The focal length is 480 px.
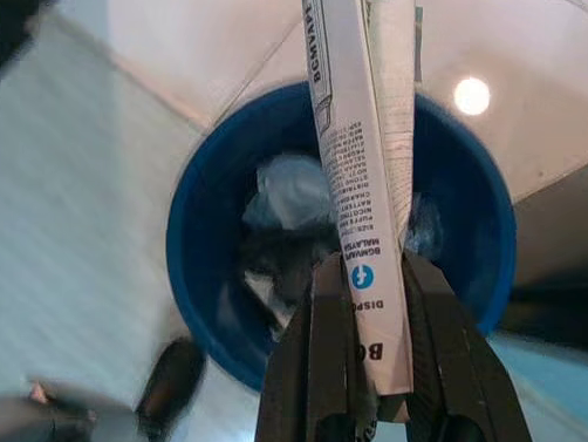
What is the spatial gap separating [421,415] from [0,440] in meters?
0.333

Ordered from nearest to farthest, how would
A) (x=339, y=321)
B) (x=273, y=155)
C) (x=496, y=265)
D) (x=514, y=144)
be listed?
(x=339, y=321) → (x=496, y=265) → (x=273, y=155) → (x=514, y=144)

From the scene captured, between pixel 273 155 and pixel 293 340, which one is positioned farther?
pixel 273 155

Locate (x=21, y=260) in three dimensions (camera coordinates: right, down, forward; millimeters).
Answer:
(-390, 57, 711)

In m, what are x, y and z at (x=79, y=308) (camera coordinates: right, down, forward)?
(-0.301, 0.123, 0.694)

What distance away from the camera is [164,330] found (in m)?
0.681

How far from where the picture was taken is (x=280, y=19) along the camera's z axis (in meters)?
0.745

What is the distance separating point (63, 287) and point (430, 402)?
0.720 m

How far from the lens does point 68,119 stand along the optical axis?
74.0cm

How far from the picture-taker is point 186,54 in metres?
0.746

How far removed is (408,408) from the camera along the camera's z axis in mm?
84

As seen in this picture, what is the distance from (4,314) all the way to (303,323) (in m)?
0.749

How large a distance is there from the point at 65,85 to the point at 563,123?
76.0cm

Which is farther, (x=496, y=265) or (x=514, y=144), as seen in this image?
(x=514, y=144)

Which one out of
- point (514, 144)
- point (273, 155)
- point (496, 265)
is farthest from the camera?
point (514, 144)

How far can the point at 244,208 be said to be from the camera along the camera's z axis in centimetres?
55.2

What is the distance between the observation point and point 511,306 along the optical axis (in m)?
0.369

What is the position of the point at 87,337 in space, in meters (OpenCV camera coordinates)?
(-0.287, 0.161, 0.688)

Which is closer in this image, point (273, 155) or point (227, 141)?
point (227, 141)

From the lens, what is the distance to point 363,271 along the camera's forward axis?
8.7cm

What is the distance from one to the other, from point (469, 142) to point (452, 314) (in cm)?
35.3

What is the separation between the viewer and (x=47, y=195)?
0.722 meters

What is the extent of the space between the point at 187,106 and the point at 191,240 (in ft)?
1.156
